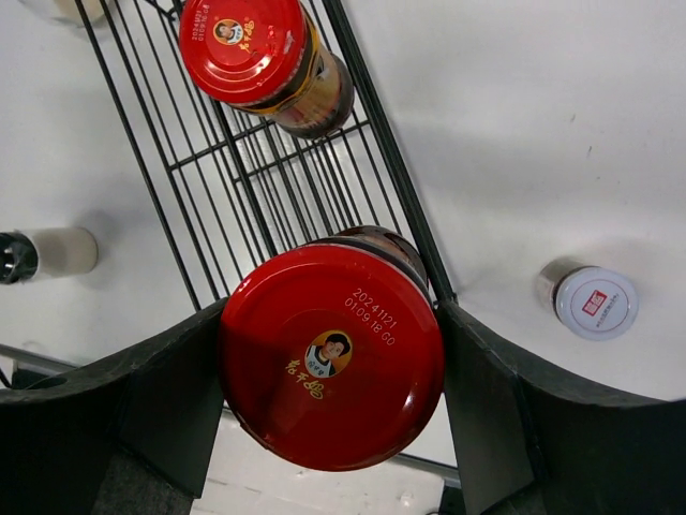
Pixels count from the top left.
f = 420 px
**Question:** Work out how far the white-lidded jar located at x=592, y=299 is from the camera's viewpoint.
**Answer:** roughly 34.9 centimeters

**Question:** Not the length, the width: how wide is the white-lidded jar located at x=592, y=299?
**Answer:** roughly 5.8 centimeters

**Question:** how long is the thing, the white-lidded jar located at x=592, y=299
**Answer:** roughly 10.3 centimeters

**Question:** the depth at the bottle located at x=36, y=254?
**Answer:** roughly 47.0 centimeters

